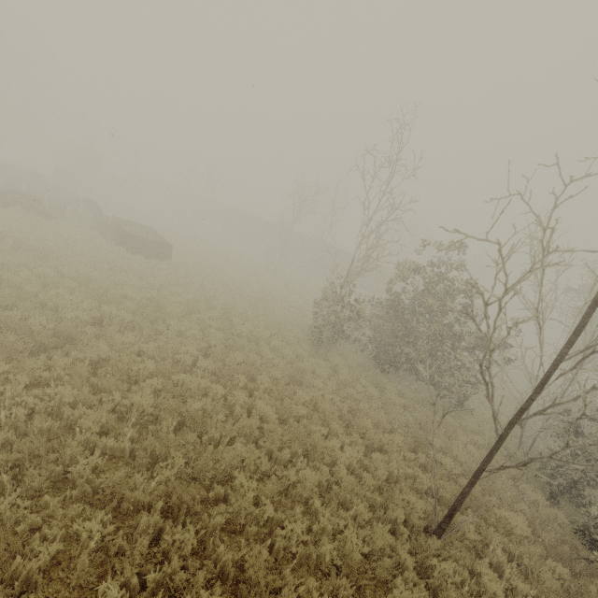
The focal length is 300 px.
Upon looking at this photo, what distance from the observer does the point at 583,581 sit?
270 inches

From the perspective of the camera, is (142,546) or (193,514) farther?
(193,514)

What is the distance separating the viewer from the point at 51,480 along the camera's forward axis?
15.9ft

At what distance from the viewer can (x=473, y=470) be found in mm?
9469

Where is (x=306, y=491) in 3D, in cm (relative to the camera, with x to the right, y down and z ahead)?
(15, 411, 637)

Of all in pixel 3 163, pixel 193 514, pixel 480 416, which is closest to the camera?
pixel 193 514

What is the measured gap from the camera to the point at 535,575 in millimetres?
6230

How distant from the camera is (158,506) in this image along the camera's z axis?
4824mm

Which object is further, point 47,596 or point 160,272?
point 160,272

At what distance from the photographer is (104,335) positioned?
8.88m

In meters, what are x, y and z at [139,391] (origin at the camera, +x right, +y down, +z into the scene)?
(-3.89, 2.25, 7.31)

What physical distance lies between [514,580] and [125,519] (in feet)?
25.9

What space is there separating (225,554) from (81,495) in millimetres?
2503

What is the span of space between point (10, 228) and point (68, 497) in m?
16.5

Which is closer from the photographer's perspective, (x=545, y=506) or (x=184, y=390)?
(x=184, y=390)

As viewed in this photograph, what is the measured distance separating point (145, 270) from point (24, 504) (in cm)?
1401

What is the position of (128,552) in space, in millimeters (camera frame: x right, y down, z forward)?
(-2211, 3289, 3877)

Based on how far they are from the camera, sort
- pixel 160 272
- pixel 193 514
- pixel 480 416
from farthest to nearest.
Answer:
pixel 160 272 > pixel 480 416 > pixel 193 514

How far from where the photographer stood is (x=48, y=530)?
4031mm

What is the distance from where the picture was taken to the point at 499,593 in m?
5.41

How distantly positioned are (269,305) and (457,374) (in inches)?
417

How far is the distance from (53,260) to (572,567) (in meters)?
19.0

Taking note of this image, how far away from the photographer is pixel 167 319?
11.9 m
